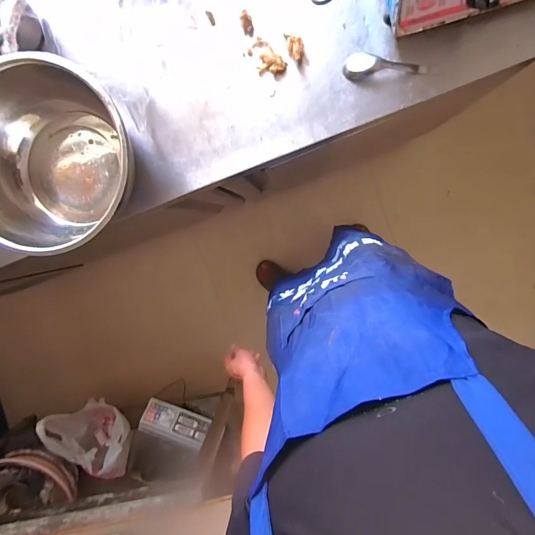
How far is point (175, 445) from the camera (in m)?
1.333
